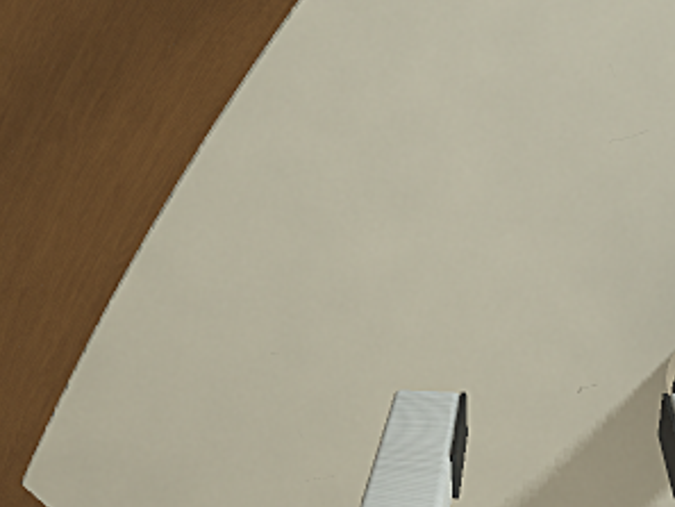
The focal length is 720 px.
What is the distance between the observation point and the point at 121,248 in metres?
1.082

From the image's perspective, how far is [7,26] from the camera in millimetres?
1024

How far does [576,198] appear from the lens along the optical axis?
10.33 inches

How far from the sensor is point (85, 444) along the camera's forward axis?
38.5 cm

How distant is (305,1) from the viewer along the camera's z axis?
26.8 cm

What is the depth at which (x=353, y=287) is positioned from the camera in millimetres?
302

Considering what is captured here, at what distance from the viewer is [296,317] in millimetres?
315

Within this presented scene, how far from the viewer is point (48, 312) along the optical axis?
1.174 m
